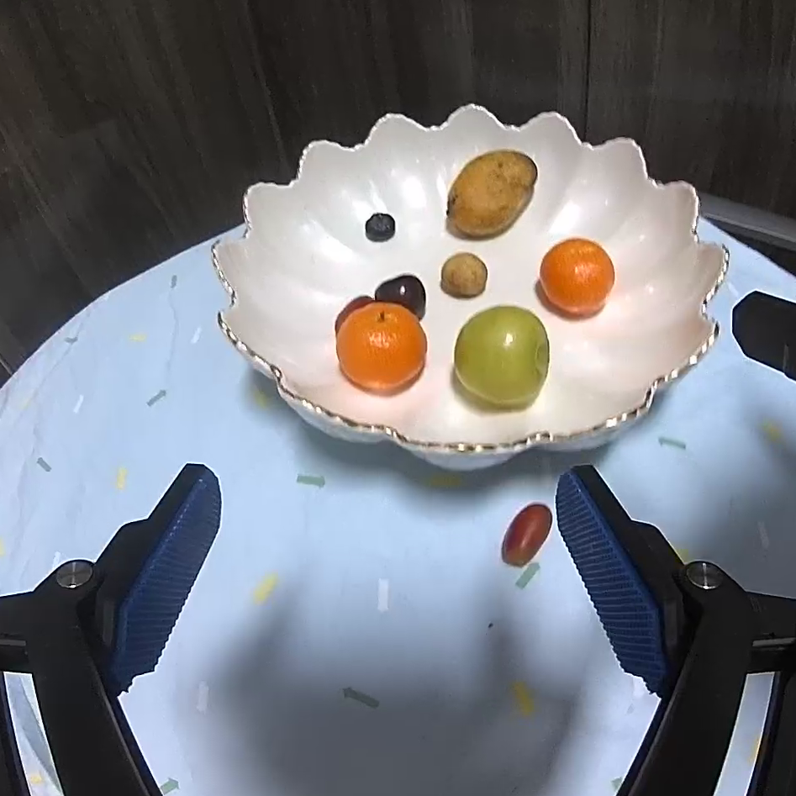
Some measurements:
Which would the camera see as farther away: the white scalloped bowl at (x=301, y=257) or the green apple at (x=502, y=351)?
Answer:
The white scalloped bowl.
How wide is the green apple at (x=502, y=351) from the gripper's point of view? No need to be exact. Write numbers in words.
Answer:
Five centimetres.
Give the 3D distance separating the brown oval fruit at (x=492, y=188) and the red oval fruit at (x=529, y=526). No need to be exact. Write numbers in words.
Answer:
Twenty-two centimetres.
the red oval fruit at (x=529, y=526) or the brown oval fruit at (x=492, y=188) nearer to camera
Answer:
The red oval fruit.
